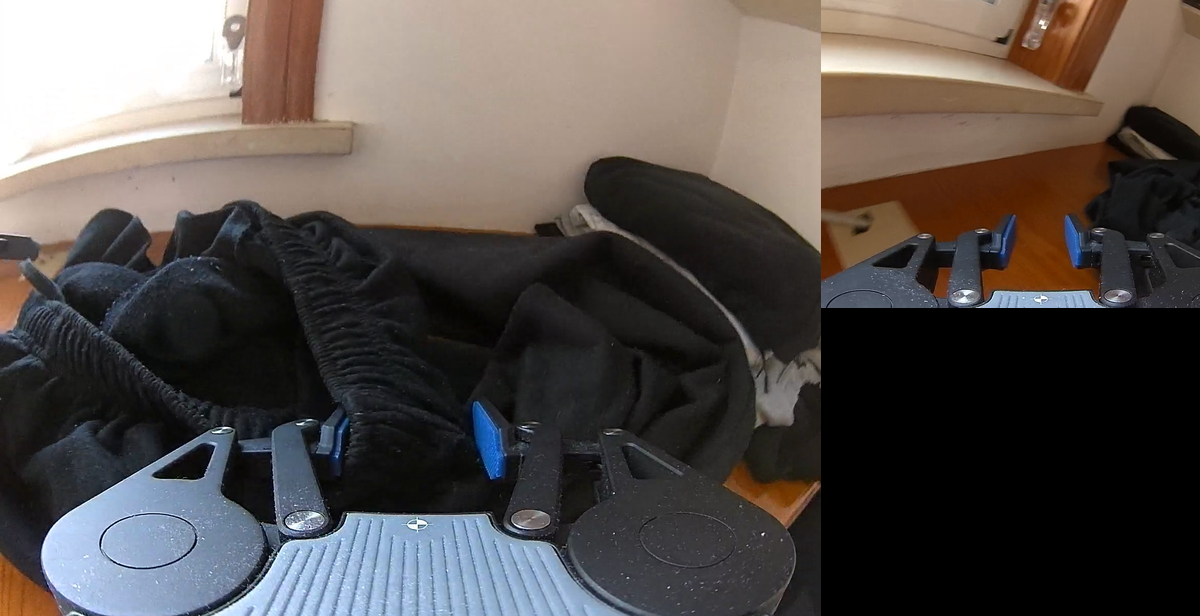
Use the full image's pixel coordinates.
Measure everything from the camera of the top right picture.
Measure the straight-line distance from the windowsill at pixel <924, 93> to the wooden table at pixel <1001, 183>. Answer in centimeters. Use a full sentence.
Going straight from the windowsill at pixel <924, 93> to the wooden table at pixel <1001, 183> covers 16.7 cm.

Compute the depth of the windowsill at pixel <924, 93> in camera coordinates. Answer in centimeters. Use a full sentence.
Judging by eye, the windowsill at pixel <924, 93> is 17.1 cm from the camera.

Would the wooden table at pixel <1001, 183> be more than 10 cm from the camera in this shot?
yes

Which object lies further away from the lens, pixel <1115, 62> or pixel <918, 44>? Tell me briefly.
For pixel <1115, 62> versus pixel <918, 44>, the deeper object is pixel <1115, 62>.

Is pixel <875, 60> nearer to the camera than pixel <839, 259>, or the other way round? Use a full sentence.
In the comparison between pixel <839, 259> and pixel <875, 60>, the closer to the camera is pixel <839, 259>.

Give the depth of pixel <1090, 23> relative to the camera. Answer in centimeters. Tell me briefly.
Along the camera's viewing axis, pixel <1090, 23> is 30.5 cm out.

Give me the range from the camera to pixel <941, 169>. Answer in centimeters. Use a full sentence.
Judging by eye, pixel <941, 169> is 28.6 cm from the camera.

